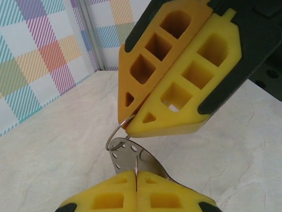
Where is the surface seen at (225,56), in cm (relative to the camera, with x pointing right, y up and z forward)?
(3.3, 2.0, 7.7)

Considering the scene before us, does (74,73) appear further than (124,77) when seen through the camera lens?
Yes

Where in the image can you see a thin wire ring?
[117, 138]

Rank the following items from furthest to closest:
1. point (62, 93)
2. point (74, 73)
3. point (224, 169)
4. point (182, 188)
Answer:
point (74, 73) > point (62, 93) > point (224, 169) > point (182, 188)

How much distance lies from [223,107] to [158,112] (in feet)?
1.296

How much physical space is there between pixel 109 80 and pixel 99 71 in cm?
14.0

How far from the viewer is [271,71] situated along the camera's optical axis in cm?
10.8

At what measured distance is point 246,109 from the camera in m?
0.414

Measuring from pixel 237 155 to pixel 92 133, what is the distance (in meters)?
0.300

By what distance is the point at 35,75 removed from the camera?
25.21 inches

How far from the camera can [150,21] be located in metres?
0.085

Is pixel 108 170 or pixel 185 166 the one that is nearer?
pixel 185 166

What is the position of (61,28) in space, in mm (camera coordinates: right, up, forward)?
(-298, 290, 720)

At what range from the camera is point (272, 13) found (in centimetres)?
6.9

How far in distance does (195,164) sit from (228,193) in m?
0.065

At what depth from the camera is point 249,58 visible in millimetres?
71

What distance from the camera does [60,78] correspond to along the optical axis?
729mm

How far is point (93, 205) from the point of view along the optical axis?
0.065m
